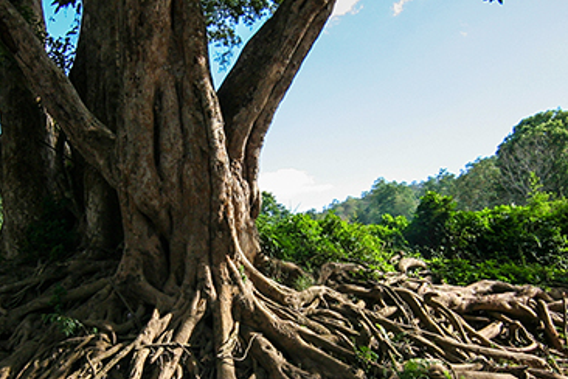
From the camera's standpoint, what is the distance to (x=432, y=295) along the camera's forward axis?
8200 mm

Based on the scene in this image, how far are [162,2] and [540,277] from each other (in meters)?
6.63

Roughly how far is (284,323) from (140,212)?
2041 mm

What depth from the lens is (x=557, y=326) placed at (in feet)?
28.3

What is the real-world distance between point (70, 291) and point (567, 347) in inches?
231

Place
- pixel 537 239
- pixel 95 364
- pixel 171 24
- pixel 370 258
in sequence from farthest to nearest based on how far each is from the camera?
pixel 537 239
pixel 370 258
pixel 171 24
pixel 95 364

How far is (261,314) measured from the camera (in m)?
6.61

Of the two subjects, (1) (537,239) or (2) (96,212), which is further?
(1) (537,239)

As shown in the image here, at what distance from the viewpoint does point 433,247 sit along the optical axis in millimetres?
12525

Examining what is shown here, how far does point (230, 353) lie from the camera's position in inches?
245

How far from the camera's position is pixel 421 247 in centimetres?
1265

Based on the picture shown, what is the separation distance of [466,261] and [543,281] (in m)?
1.21

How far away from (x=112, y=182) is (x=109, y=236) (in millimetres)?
1066

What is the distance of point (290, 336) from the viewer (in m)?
6.44

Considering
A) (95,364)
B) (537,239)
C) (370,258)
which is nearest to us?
(95,364)

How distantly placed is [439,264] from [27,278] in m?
6.10

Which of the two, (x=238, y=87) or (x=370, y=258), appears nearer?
(x=238, y=87)

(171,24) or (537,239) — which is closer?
(171,24)

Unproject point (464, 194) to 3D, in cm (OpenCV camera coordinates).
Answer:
(1383, 63, 5337)

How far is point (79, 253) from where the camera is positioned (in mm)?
8205

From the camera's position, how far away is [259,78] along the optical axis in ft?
25.6

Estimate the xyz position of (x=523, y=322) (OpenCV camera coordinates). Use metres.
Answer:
(3.05, 1.72, 8.67)

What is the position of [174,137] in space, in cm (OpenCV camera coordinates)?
(-116, -52, 724)
